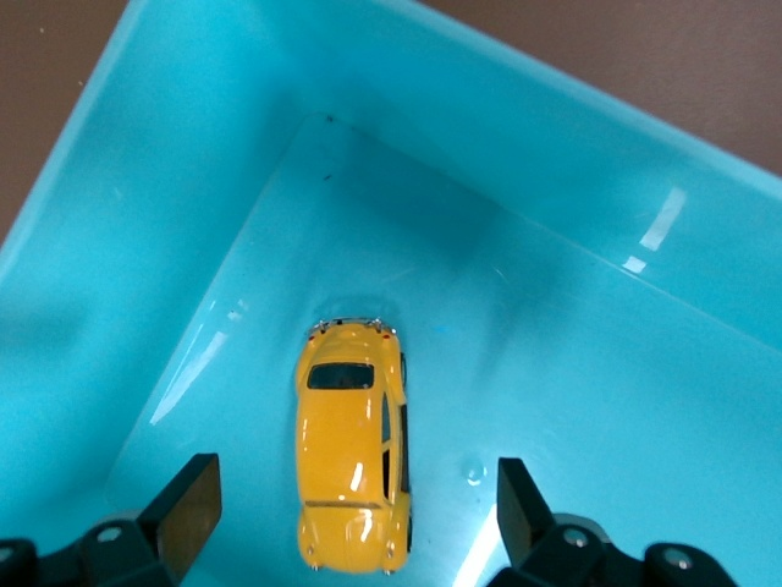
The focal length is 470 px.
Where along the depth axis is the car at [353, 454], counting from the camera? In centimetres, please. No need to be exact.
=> 19 cm
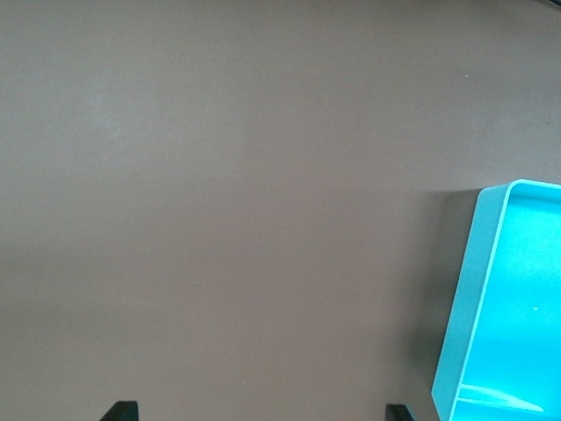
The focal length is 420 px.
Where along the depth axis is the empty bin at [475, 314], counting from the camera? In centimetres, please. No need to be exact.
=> 47 cm
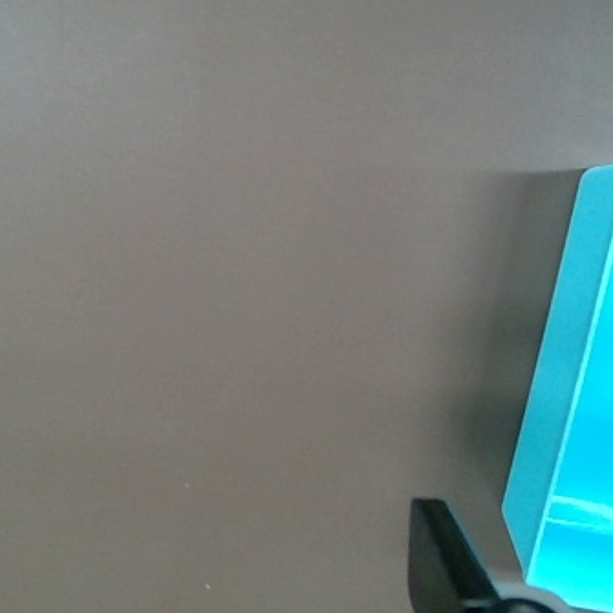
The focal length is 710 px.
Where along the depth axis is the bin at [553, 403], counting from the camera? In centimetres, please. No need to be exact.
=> 51 cm
